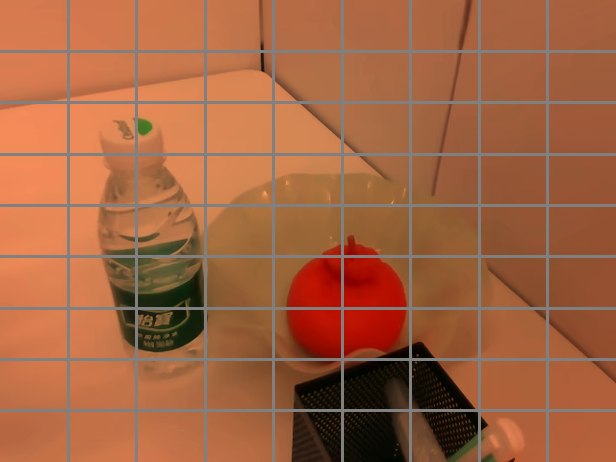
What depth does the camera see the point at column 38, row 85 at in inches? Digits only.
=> 28.5
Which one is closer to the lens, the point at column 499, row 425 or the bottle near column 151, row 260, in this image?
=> point at column 499, row 425
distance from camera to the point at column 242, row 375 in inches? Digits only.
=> 16.2
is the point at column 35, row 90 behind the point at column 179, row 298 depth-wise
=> Yes.
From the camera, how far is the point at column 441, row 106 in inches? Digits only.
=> 20.0
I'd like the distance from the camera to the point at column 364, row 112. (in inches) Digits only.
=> 24.7
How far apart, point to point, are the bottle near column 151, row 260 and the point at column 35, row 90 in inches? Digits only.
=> 19.5
